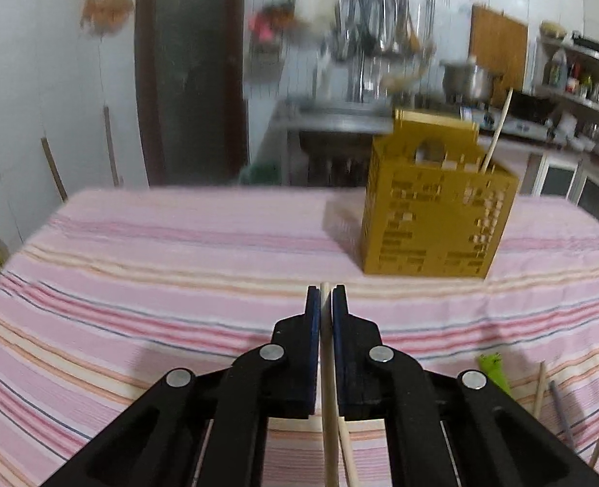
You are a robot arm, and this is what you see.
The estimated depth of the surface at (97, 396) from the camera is 176mm.
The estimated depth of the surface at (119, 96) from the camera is 1339mm.
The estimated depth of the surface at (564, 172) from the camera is 1015mm.
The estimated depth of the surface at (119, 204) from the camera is 423mm.
